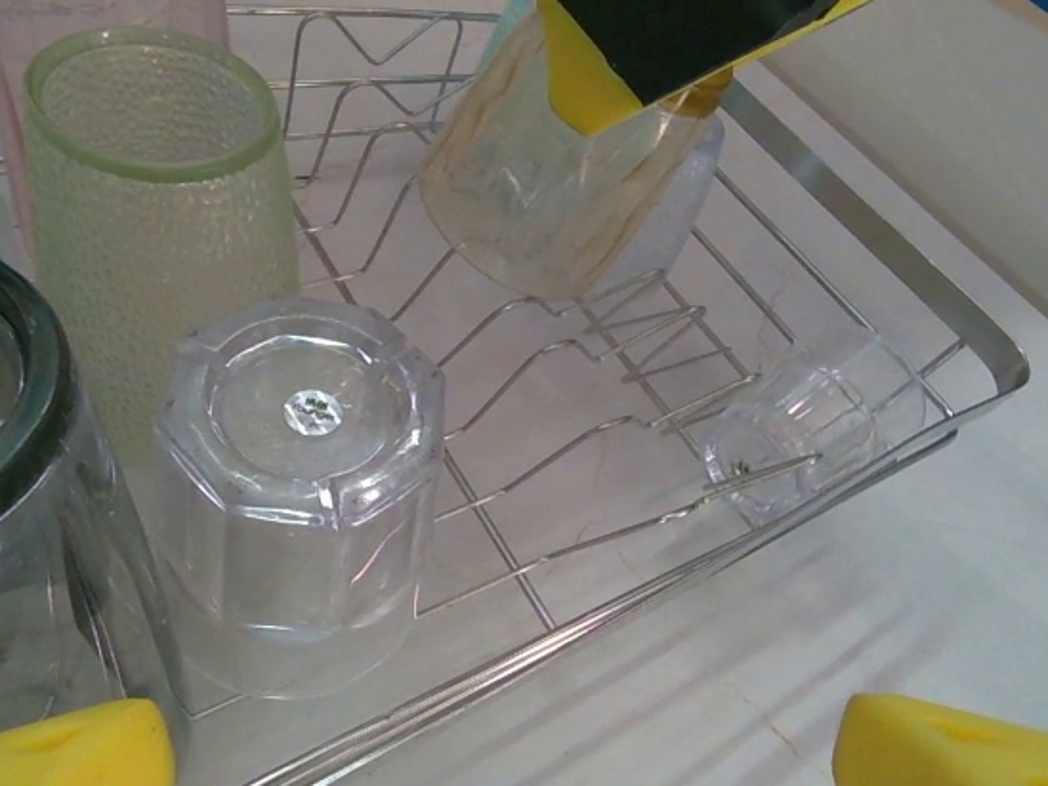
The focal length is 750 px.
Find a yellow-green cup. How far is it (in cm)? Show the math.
Pixel: (165, 248)
Edges: (37, 258), (295, 226)
Size in pixels = sqrt((295 - 37)^2 + (258 - 226)^2) = 260 px
Actual size ≈ 6.7 cm
Distance from the camera = focal length * actual size / size in pixels = 750 * 6.7 / 260 = 19.3 cm
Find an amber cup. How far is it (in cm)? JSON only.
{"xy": [565, 191], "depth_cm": 21.9}
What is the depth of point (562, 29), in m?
0.170
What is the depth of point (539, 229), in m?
0.230
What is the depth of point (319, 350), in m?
0.182
